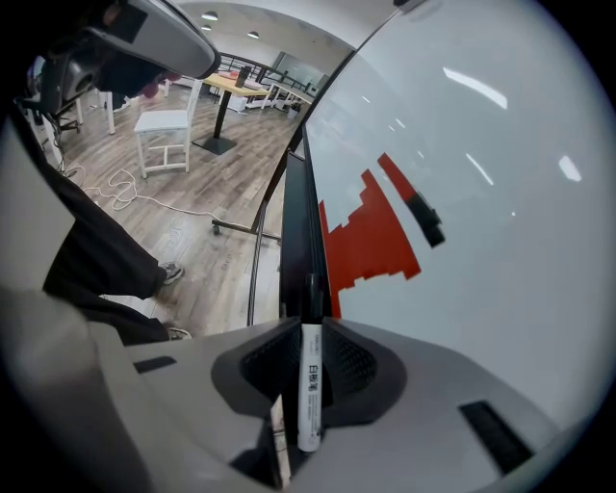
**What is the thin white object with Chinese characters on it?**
It is a whiteboard marker.

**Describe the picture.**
A gripper holds a marker beside a whiteboard with red shapes on it, in a room with a wood-look floor, tables, a white chair and a person's legs in dark trousers.

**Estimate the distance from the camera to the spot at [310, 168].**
26.4 centimeters

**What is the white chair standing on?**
The wood-look floor

